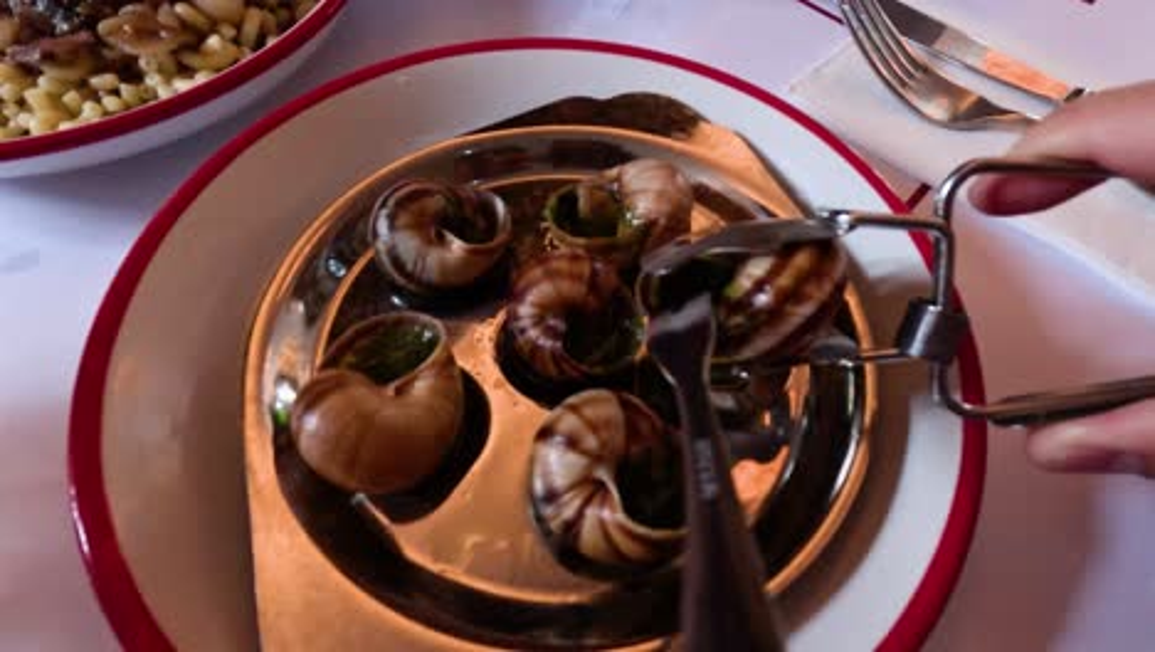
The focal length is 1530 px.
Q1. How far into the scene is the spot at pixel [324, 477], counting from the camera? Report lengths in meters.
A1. 0.291 meters

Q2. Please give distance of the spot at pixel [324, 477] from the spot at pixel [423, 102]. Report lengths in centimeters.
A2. 10.7 centimeters

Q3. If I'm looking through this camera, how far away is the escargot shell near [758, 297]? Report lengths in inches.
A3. 11.5 inches

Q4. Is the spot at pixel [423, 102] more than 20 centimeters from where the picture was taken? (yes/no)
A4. Yes

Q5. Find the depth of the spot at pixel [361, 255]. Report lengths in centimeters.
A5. 33.1 centimeters

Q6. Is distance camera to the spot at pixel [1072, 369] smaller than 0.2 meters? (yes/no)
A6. No

